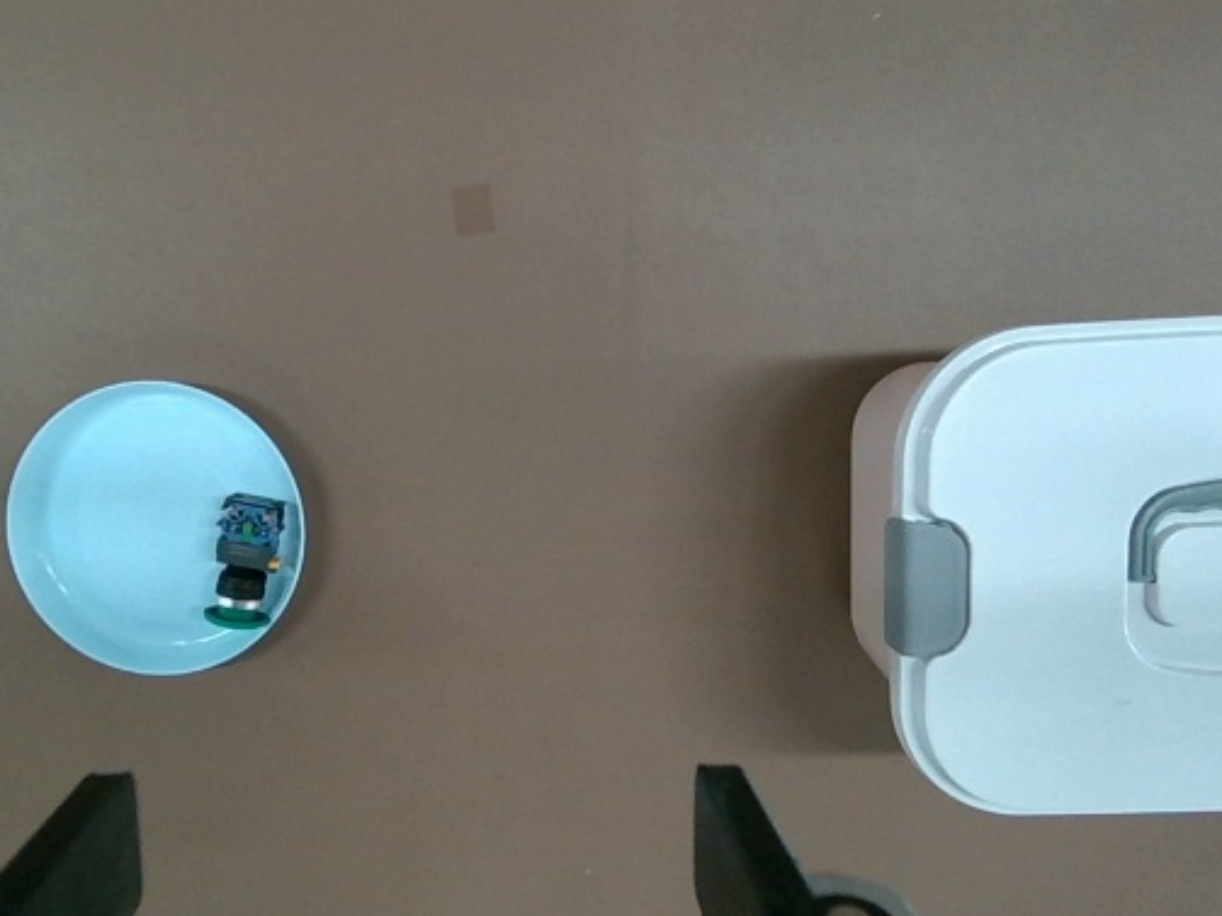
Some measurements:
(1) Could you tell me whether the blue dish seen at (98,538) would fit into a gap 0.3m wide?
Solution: Yep
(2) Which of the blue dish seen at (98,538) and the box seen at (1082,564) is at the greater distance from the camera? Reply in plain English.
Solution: Depth comparison of the blue dish seen at (98,538) and the box seen at (1082,564): the farther is the blue dish.
